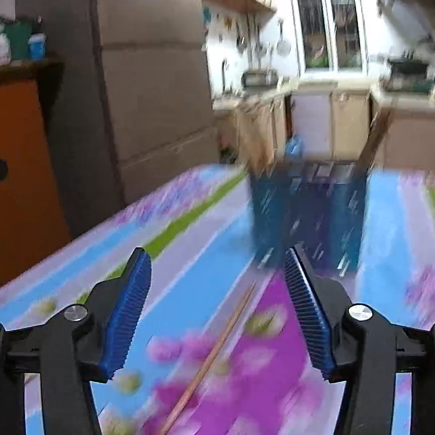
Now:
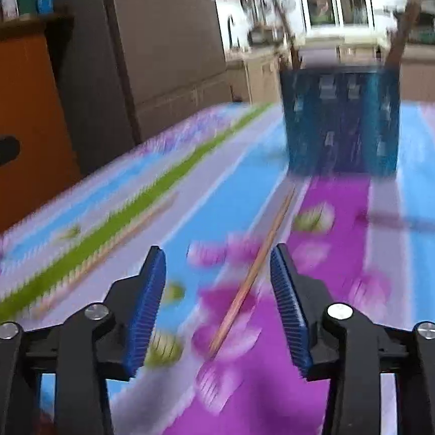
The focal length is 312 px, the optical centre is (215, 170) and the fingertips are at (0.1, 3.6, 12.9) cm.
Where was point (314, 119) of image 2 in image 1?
[281, 210]
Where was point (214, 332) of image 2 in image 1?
[161, 424]
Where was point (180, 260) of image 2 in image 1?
[141, 350]
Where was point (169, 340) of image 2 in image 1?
[124, 426]
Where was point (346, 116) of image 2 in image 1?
[312, 212]
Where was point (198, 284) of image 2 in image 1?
[153, 378]
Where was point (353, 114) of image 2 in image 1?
[319, 208]
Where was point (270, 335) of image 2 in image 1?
[206, 432]
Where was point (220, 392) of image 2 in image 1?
out of view
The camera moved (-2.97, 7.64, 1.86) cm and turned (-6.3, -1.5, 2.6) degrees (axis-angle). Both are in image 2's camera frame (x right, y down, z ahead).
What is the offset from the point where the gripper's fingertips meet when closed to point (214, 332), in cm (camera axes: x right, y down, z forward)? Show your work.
In image 1: (161, 424)
Lens distortion: too large to triangulate
Depth by eye ~ 19.6 cm
Right of the camera ~ -0.1 cm
Down from the camera ~ 11.2 cm
Offset = (right, down, depth) - fingertips = (-0.1, 11.2, 19.6) - (0.1, 3.6, 12.9) = (-0.2, 7.6, 6.7) cm
Between the fingers? no
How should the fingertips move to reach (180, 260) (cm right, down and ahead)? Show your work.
In image 1: (141, 350)
Lens distortion: too large to triangulate
Depth by eye ~ 27.9 cm
Right of the camera ~ -3.3 cm
Down from the camera ~ 8.3 cm
Offset = (right, down, depth) - fingertips = (-3.3, 8.3, 27.9) - (0.1, 3.6, 12.9) = (-3.4, 4.7, 15.0) cm
Between the fingers? no
